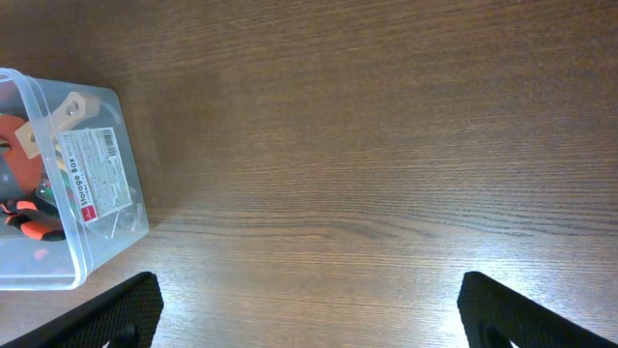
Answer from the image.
- how far away is the spot at pixel (x=471, y=179) from the camera in this shot
In cm, please. No need to be exact. Number only.
= 26
- Give me the range from the camera to the white label at (x=92, y=174). In cm, please. No need to be exact. Number only.
= 28
- What depth does the camera see the spot at pixel (x=194, y=35) at? In cm, please. No need to be exact. Number only.
= 30
